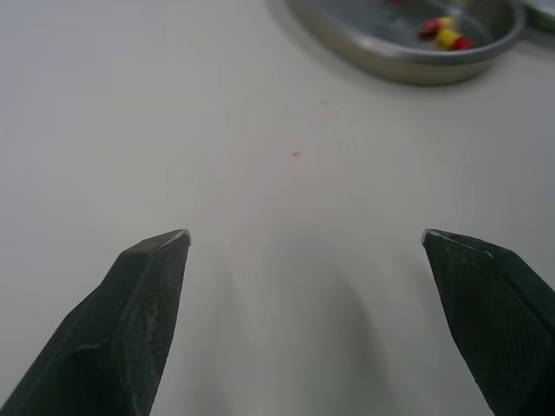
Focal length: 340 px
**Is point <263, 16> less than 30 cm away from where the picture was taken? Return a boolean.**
true

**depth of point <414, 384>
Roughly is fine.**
11 cm

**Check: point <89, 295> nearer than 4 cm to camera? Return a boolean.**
false

